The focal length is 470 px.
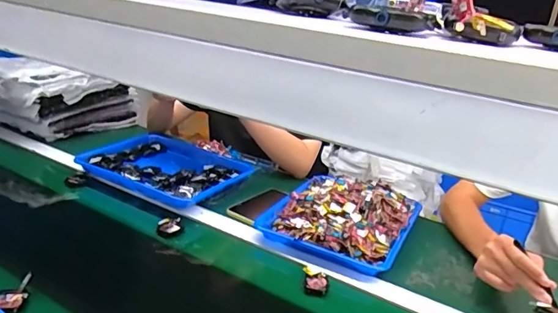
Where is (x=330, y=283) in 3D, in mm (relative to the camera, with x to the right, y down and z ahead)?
(79, 193, 714)

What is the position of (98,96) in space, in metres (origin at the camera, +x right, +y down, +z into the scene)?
(-0.456, -0.152, 1.184)

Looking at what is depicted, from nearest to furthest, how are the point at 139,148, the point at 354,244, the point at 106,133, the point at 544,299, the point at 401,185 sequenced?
the point at 544,299 < the point at 354,244 < the point at 139,148 < the point at 106,133 < the point at 401,185

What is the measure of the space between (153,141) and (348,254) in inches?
22.58

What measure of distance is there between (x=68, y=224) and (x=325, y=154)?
83.3 cm

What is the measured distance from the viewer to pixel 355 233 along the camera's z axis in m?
0.788

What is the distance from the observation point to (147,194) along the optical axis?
90.9cm

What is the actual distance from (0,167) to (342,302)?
3.012 feet

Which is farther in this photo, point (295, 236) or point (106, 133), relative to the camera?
point (106, 133)

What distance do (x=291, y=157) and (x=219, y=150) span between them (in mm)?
195

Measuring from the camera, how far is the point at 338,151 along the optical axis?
160.3 cm

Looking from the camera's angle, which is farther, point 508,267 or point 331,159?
point 331,159

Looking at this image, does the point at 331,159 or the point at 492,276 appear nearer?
the point at 492,276

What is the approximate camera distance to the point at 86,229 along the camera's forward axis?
1.189 meters

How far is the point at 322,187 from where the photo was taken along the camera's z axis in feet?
3.147

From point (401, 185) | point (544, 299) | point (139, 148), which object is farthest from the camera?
point (401, 185)

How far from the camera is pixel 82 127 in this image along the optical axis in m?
1.166

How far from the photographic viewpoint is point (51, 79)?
107.5cm

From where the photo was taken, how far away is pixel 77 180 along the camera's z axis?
3.079 feet

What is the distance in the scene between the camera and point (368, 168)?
1542 millimetres

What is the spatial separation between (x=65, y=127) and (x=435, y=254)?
34.52 inches

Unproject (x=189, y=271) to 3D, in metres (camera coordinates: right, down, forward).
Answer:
(-0.229, 0.294, 1.197)

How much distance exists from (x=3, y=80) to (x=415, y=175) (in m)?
1.212
